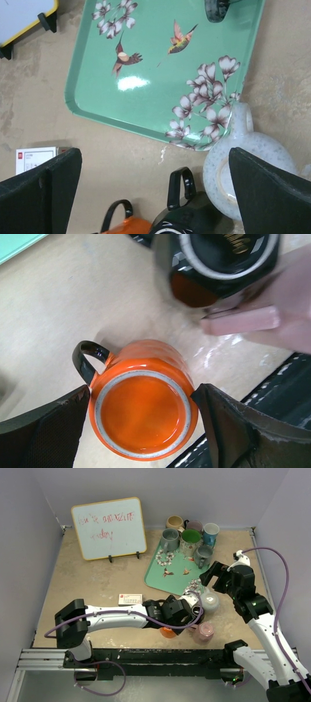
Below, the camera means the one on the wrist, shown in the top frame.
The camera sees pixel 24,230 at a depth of 8.5 cm.
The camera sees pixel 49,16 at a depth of 48.6 cm.
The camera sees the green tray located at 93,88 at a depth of 44.8 cm.
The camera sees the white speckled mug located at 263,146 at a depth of 24.3 cm.
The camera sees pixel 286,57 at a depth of 31.5 cm.
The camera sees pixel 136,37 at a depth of 41.7 cm.
